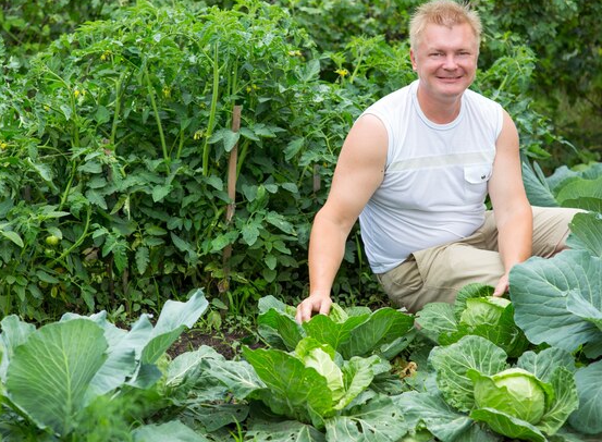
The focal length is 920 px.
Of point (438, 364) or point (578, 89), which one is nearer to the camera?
point (438, 364)

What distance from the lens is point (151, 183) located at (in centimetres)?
402

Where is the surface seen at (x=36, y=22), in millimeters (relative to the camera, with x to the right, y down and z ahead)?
(-1756, -1319, 6093)

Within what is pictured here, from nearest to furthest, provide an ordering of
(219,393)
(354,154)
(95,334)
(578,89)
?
(95,334), (219,393), (354,154), (578,89)

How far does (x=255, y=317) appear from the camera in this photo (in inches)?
165

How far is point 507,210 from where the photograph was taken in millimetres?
3874

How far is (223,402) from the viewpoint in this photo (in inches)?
129

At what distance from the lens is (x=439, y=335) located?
3.39 metres

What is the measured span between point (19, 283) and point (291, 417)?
1423mm

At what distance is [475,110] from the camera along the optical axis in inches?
154

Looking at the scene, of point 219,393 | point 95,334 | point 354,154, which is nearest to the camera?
point 95,334

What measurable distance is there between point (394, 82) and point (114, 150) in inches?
59.8

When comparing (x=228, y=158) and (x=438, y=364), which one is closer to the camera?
(x=438, y=364)

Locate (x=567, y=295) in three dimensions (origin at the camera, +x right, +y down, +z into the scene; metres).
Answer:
(0.88, 0.25, 3.02)

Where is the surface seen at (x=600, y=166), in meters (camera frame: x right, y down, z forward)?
(1.52, -0.28, 4.68)

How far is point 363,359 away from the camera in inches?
121

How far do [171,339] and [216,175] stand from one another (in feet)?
4.53

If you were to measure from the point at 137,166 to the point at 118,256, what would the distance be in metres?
0.54

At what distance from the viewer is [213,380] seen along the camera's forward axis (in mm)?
3139

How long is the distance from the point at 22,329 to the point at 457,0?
12.8ft

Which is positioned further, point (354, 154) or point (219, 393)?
point (354, 154)

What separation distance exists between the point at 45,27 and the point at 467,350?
3929 millimetres

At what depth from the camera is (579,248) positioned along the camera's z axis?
11.7ft
